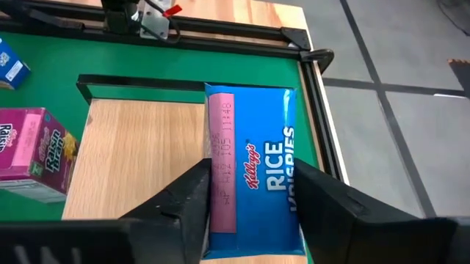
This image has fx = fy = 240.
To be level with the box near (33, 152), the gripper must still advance 0.105 m.
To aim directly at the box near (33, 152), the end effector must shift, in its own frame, down.
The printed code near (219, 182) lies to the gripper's left.
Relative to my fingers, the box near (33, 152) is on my left.
